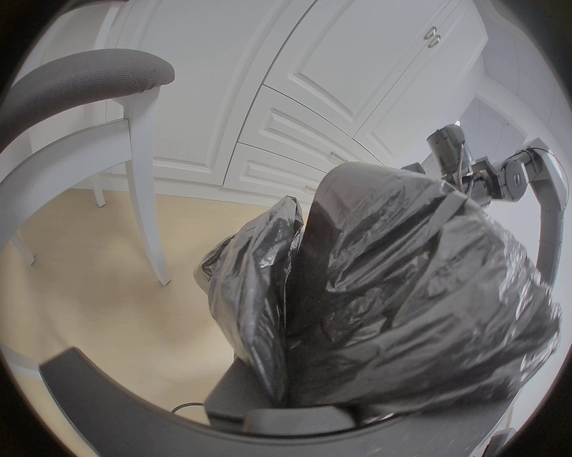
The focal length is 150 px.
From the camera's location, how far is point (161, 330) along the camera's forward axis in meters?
0.254

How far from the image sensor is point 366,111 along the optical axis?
44.4 cm

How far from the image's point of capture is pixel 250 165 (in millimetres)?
513

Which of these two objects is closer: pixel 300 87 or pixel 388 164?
pixel 300 87

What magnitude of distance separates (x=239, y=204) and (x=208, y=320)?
470 millimetres

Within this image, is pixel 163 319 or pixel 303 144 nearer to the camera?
pixel 163 319

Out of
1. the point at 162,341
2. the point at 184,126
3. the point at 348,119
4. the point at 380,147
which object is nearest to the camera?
the point at 162,341

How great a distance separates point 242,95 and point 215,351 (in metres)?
0.650

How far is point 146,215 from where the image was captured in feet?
0.531

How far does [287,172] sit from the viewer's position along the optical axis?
59.1 centimetres

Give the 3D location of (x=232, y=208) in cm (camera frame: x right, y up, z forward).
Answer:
(-22.1, 8.6, 61.5)

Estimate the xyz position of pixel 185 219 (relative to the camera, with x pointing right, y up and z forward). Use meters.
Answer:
(-0.347, 0.036, 0.477)

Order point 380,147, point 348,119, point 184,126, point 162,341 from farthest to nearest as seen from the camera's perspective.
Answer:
1. point 380,147
2. point 348,119
3. point 184,126
4. point 162,341

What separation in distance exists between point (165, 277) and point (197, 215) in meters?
0.265

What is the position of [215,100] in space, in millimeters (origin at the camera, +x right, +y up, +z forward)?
(-182, 336, 307)

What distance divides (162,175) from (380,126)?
2.798ft

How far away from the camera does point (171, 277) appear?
343mm

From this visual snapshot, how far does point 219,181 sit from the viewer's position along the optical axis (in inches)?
20.64

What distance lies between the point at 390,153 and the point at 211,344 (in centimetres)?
105.2

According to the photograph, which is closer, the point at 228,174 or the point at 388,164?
the point at 228,174

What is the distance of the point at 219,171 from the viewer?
1.604 feet

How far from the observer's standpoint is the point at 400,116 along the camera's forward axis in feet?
1.575

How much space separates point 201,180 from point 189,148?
0.128m
